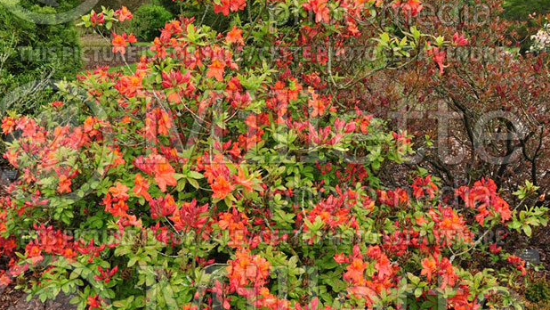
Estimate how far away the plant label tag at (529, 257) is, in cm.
310.9
